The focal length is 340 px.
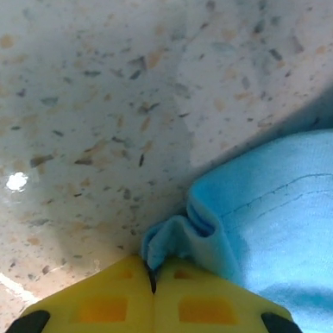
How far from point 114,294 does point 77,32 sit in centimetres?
5.2

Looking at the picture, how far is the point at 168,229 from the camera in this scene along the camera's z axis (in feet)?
0.272

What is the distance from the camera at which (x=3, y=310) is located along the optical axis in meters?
0.093

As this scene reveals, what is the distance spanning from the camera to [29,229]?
0.252 ft

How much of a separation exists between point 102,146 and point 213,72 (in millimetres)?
26

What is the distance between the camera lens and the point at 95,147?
6.7 cm

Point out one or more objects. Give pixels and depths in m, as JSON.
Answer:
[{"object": "blue t-shirt", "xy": [180, 238], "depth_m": 0.085}]

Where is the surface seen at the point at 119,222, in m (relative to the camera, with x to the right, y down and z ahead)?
(-0.012, 0.013, 0.082)

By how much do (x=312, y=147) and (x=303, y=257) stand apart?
0.133 feet

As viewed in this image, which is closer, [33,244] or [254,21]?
[254,21]

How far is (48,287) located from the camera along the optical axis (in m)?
0.091

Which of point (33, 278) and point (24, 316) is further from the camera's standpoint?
point (33, 278)

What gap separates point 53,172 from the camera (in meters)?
0.069

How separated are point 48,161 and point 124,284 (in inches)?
1.24

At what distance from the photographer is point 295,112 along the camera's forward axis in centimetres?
7.4

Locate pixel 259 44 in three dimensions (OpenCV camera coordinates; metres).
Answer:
(0.017, -0.023, 0.062)

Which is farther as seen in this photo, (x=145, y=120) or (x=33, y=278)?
(x=33, y=278)

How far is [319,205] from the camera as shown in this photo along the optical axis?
0.089m
